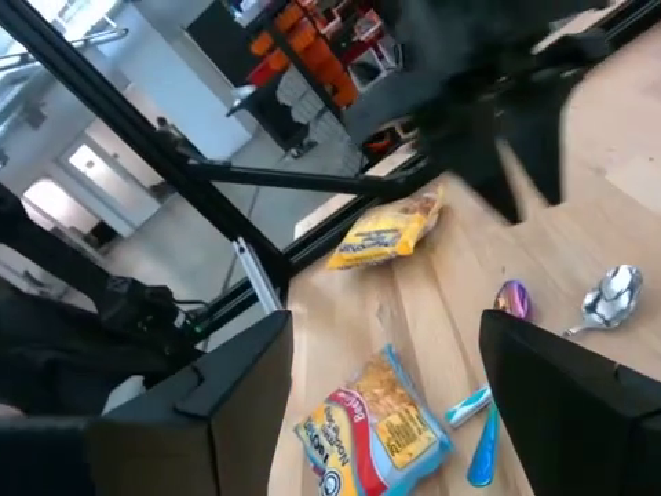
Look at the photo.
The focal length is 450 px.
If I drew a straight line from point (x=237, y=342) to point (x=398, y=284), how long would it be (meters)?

0.446 m

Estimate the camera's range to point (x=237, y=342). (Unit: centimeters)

Depth: 8.5 cm.

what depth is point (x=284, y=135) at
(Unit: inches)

It's 167.2 in away.

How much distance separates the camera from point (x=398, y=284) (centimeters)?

Approximately 52.0 cm.

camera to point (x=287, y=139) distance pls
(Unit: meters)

Maybe 4.265 m.

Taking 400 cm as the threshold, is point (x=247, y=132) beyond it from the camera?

Yes

